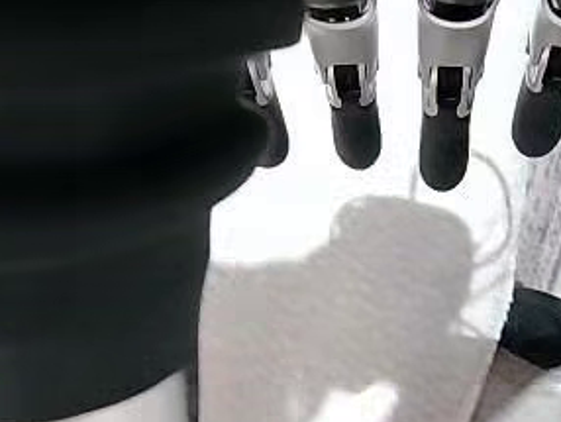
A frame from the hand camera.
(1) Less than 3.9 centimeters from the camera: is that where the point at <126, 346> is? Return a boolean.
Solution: False
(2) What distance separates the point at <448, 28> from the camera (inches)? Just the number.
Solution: 6.0
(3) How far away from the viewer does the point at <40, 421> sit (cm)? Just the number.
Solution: 6.9
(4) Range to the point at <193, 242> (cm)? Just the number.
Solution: 7.2
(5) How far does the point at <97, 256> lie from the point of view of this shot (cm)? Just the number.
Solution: 6.4
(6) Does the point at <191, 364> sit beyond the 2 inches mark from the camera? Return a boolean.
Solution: True
